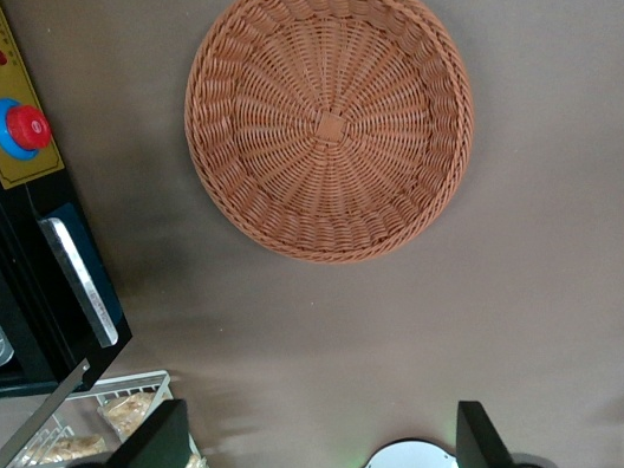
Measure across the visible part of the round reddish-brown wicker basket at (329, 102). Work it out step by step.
Real size ≈ 28.8 cm
Edges: (186, 117), (472, 117)
Size in the image = 472 - 186 = 286 px
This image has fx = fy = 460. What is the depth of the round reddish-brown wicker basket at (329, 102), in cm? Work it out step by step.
Depth = focal length · real size / size in the image = 460 · 28.8 / 286 = 46.3 cm
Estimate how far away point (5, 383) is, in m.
0.494
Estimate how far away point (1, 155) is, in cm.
42.3
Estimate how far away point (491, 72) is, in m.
0.492
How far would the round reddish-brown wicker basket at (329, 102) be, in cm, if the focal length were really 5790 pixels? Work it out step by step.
Depth = focal length · real size / size in the image = 5790 · 28.8 / 286 = 583.0 cm
